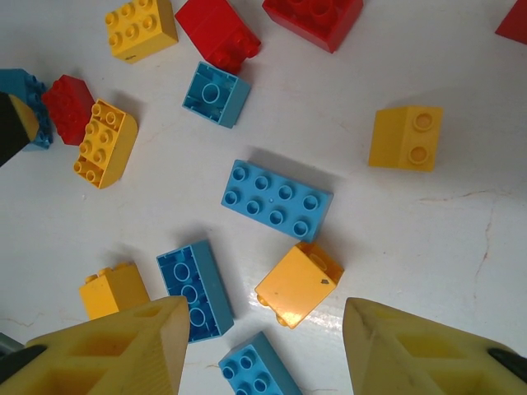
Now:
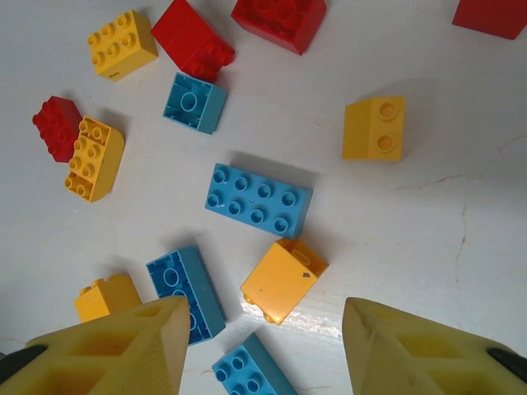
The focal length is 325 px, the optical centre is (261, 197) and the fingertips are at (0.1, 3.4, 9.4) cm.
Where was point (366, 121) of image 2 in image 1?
[399, 130]
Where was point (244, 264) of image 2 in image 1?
[258, 263]
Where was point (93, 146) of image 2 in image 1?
[106, 131]
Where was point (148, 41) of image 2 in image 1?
[169, 25]
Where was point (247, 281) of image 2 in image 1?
[262, 282]
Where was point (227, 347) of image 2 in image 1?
[234, 344]
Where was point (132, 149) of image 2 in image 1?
[146, 136]
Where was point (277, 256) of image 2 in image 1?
[296, 260]
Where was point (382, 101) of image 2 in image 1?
[419, 111]
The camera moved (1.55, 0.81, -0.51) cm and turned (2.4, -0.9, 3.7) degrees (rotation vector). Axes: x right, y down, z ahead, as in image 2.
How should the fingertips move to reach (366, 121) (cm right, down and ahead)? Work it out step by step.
In image 1: (399, 130)
Lens distortion: small
Without the rotation = (399, 130) rotated by (-2.4, 0.9, -3.7) degrees = (400, 135)
Disparity in x = 400 − 366 = 34 px
Pixels from centre = 400 − 261 = 139 px
Depth = (focal length × move right − pixels from centre × move ahead) ÷ disparity = (325 × 1.55 − 139 × (-0.51)) ÷ 34 = (503.75 − (-70.89)) ÷ 34 = 574.64 ÷ 34 = 16.9 cm
Right of the camera = (x − centre x) × depth ÷ focal length = (366 − 261) × 16.9 ÷ 325 = 5.5 cm
Down from the camera = (y − centre y) × depth ÷ focal length = (121 − 197) × 16.9 ÷ 325 = -4.0 cm
From the fingertips = (right, down, depth) − fingertips = (5.5, -4.0, 16.9) − (0.1, 3.4, 9.4) = (5.4, -7.4, 7.5) cm
Is that point where the fingertips would close? no
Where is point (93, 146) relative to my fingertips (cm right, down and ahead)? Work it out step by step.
In image 1: (106, 131)
Lens distortion: small
Without the rotation = (106, 131) rotated by (-2.4, 0.9, -3.7) degrees = (110, 155)
Disparity in x = 110 − 93 = 17 px
Pixels from centre = 110 − 261 = -151 px
Depth = (focal length × move right − pixels from centre × move ahead) ÷ disparity = (325 × 1.55 − (-151) × (-0.51)) ÷ 17 = (503.75 − 77.01) ÷ 17 = 426.74 ÷ 17 = 25.1 cm
Right of the camera ≈ -13.2 cm
Down from the camera ≈ -4.0 cm
From the fingertips = (right, down, depth) − fingertips = (-13.2, -4.0, 25.1) − (0.1, 3.4, 9.4) = (-13.3, -7.4, 15.7) cm
Is that point where the fingertips would close? no
